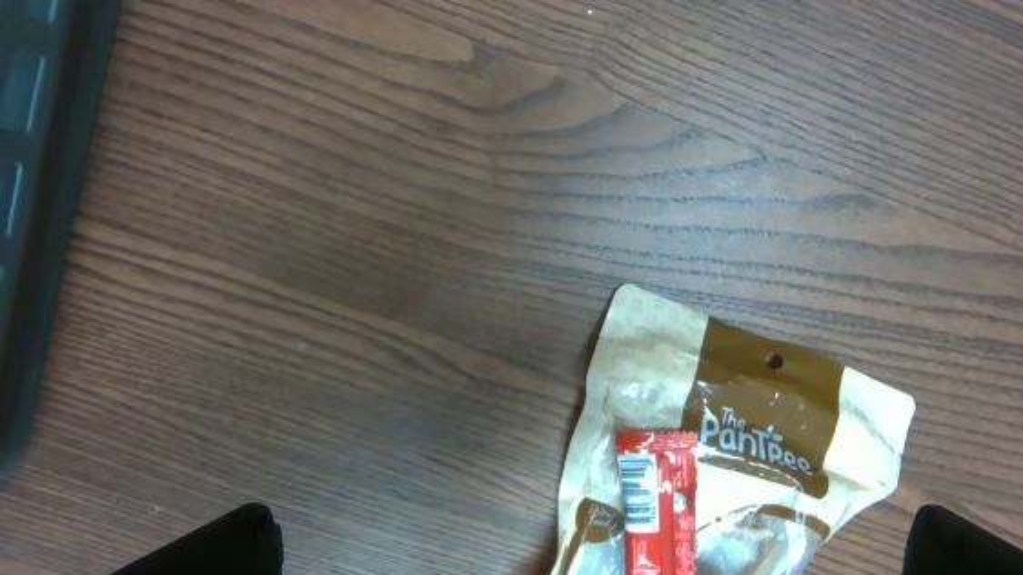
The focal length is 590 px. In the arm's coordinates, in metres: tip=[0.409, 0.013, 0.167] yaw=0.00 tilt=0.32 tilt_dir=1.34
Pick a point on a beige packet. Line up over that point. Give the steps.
Beige packet: at (798, 421)
Going straight down, the gripper lands at: (553, 350)
Gap right in the image ~ 0.106 m
Gap up in the image ~ -0.029 m
Image right, in the arm's axes = (cos(yaw), sin(yaw)) = (cos(0.00), sin(0.00)) = (1.000, 0.000)
Image up, in the arm's axes = (-sin(yaw), cos(yaw)) = (0.000, 1.000)
Move = gap right * image right + gap up * image up = 0.106 * (1.000, 0.000) + (-0.029) * (0.000, 1.000) = (0.106, -0.029) m
Target = tip + move = (0.409, 0.013) + (0.106, -0.029) = (0.515, -0.016) m
Length of the move = sqrt(0.106**2 + (-0.029)**2) = 0.110 m
Lined up to begin with (within 0.02 m)? 0.110 >= 0.02, so no
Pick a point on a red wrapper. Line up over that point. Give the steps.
Red wrapper: at (658, 453)
Going straight down, the gripper lands at: (553, 350)
Gap right in the image ~ 0.042 m
Gap up in the image ~ -0.039 m
Image right, in the arm's axes = (cos(yaw), sin(yaw)) = (cos(0.00), sin(0.00)) = (1.000, 0.000)
Image up, in the arm's axes = (-sin(yaw), cos(yaw)) = (0.000, 1.000)
Move = gap right * image right + gap up * image up = 0.042 * (1.000, 0.000) + (-0.039) * (0.000, 1.000) = (0.042, -0.039) m
Target = tip + move = (0.409, 0.013) + (0.042, -0.039) = (0.451, -0.026) m
Length of the move = sqrt(0.042**2 + (-0.039)**2) = 0.057 m
Lined up to begin with (within 0.02 m)? 0.057 >= 0.02, so no
